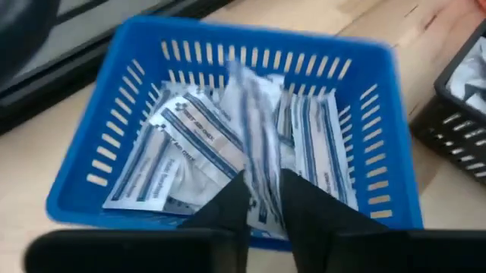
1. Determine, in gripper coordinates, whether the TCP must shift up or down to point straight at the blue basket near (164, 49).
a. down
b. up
b.
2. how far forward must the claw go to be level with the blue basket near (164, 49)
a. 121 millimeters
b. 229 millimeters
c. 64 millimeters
c.
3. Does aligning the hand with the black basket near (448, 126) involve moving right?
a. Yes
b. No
a.
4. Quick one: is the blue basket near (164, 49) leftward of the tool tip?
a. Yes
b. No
a.
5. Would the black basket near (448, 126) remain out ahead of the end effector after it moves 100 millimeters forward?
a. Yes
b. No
b.
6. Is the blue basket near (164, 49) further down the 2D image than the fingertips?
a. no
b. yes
a.
